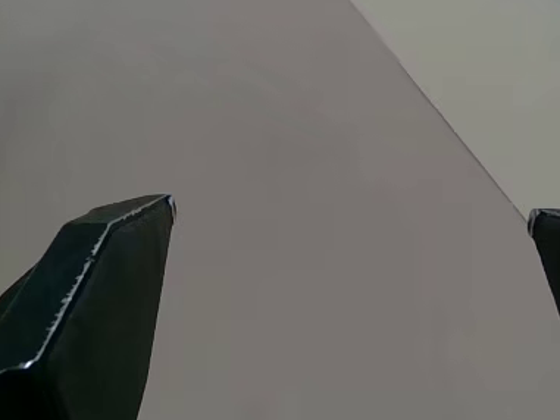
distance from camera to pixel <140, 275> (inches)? 3.4 inches.
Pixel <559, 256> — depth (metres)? 0.090 metres.
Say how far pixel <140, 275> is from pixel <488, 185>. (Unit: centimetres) 25.9 centimetres.
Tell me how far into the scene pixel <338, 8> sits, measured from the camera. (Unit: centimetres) 42.1 centimetres.
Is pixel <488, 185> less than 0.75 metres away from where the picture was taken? Yep.
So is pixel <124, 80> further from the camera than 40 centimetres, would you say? Nope.
